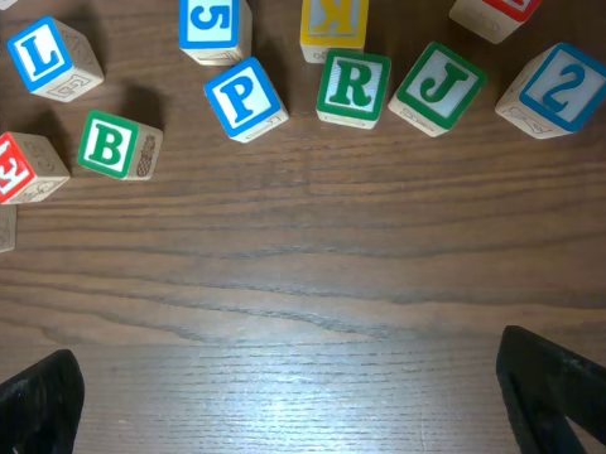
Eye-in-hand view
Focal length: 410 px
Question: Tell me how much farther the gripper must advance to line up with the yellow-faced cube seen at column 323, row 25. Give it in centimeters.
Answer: About 13.7 cm.

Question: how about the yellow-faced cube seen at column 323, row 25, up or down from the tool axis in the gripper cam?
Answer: Up.

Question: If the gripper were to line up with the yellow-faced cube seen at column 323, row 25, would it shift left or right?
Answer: Right.

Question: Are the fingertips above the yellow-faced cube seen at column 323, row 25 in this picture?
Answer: No.

